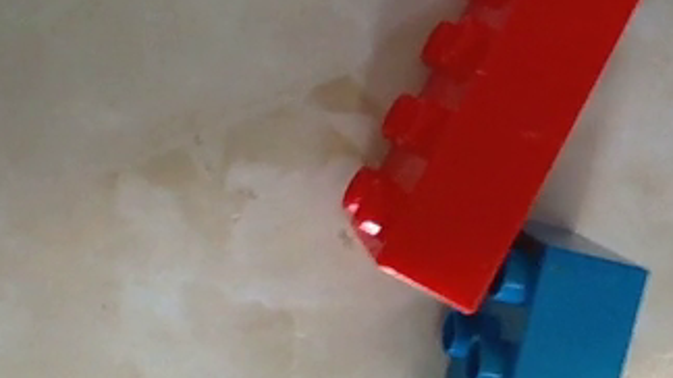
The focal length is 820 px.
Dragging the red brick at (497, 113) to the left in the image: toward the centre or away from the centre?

toward the centre

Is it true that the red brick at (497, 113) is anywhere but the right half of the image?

no

